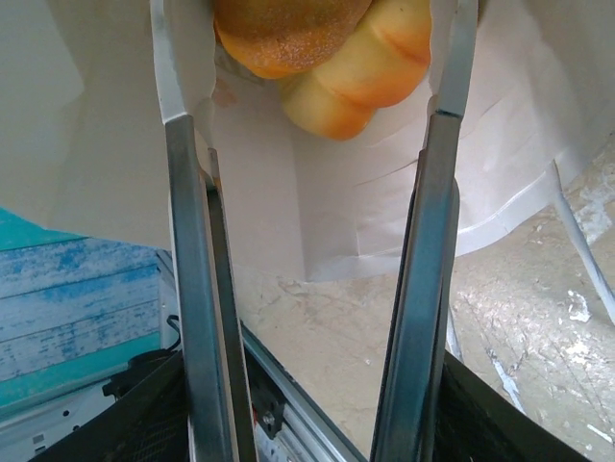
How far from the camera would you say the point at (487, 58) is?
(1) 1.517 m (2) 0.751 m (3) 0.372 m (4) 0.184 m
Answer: 4
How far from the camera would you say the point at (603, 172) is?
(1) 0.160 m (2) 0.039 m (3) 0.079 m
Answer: 1
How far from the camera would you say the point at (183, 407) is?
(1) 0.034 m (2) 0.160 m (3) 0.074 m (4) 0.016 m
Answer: 3
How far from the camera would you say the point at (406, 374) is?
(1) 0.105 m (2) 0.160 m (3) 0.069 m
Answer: 3
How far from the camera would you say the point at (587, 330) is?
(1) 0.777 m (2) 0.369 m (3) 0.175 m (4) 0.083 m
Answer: 3
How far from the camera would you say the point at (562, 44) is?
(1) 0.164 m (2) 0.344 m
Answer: 1
